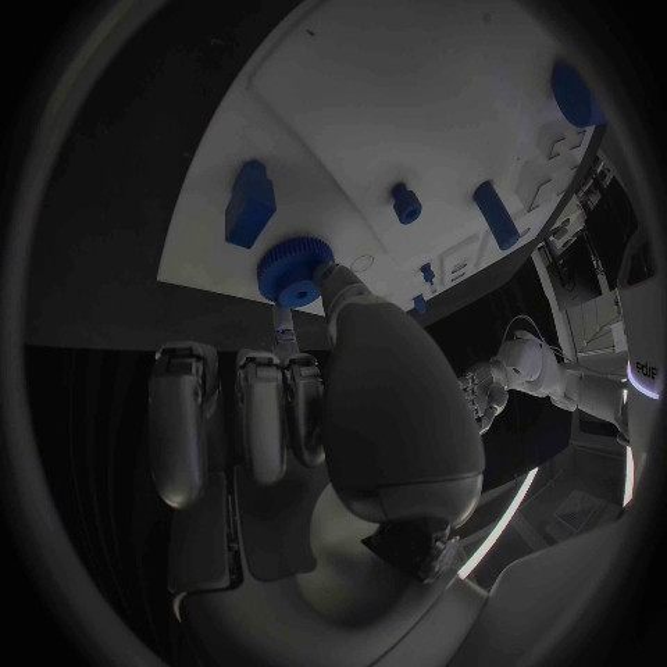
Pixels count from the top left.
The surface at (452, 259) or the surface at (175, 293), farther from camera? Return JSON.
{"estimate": "surface at (452, 259)"}

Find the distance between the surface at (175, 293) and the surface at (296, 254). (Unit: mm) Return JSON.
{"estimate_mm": 106}

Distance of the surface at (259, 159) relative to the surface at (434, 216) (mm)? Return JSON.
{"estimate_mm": 112}

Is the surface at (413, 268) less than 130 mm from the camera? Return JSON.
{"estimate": false}

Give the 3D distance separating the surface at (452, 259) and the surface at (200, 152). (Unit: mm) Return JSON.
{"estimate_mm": 246}

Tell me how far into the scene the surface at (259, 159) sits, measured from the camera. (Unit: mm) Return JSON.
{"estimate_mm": 64}

